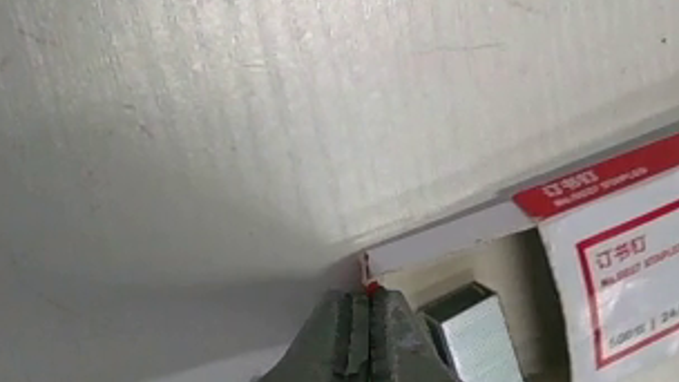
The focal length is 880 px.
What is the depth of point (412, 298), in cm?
15.3
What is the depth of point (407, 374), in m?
0.102
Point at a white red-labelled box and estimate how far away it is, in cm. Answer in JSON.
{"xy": [622, 260], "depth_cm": 15.7}
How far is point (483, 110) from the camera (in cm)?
15.5
